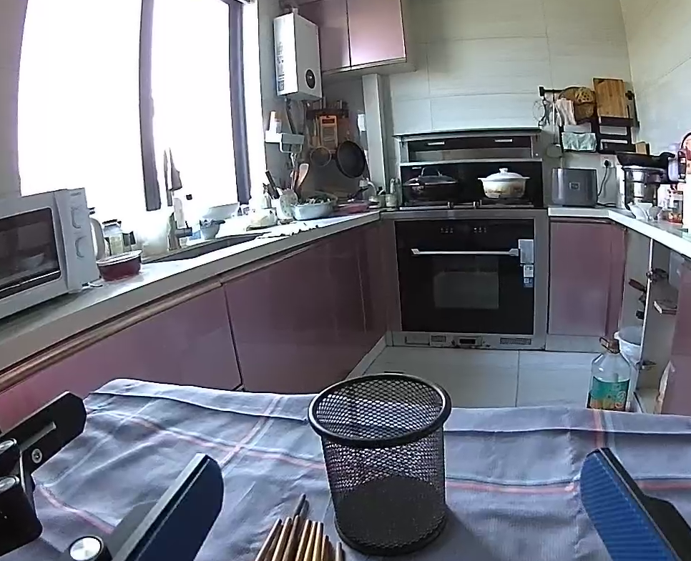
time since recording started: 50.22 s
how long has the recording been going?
it's been going for 50.22 s.
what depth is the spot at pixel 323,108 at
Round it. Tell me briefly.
Around 2.8 meters.
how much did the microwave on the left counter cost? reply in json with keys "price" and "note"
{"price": null, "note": "can't tell the price from a photo"}
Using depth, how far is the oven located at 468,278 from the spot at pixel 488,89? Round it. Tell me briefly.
Estimated: 1.3 meters.
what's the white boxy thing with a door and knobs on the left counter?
a microwave
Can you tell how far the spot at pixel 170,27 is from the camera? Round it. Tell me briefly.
1.8 meters or so.
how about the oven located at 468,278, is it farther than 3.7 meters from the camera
no
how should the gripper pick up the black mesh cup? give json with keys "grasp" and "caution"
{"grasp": "close the jaws gently around its sides, or pinch the rim from above", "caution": "don't squeeze hard, the thin mesh could bend"}
